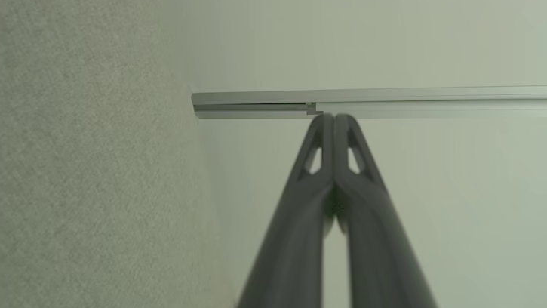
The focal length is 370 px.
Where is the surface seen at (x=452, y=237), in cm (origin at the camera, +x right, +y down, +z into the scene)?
(45.6, 21.6, 91.8)

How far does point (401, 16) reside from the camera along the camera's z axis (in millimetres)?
629

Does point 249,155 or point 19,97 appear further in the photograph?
point 249,155

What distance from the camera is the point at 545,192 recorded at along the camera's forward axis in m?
0.800

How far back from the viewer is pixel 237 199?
94.2 centimetres

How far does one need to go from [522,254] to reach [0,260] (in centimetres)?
107.7

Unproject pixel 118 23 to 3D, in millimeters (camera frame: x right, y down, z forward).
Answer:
(-117, -100, 292)

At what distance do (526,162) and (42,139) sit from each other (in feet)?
2.904

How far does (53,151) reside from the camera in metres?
0.233

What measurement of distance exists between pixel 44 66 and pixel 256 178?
688mm

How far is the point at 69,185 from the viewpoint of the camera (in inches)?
9.69

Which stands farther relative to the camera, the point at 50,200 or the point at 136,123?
the point at 136,123

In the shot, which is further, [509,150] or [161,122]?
[509,150]

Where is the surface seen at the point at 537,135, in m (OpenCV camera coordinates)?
(0.579, -0.034, 0.726)

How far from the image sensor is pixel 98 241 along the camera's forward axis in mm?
274

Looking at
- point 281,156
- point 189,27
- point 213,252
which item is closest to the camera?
point 213,252

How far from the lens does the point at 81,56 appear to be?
25.2 cm

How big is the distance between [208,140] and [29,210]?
641mm

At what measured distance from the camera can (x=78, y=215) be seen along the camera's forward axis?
0.255m

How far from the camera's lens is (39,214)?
225 mm

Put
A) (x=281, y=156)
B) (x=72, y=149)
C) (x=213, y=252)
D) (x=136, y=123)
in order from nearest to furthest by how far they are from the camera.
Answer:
1. (x=72, y=149)
2. (x=136, y=123)
3. (x=213, y=252)
4. (x=281, y=156)

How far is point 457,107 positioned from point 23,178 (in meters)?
0.723

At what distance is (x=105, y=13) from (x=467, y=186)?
81.7 cm
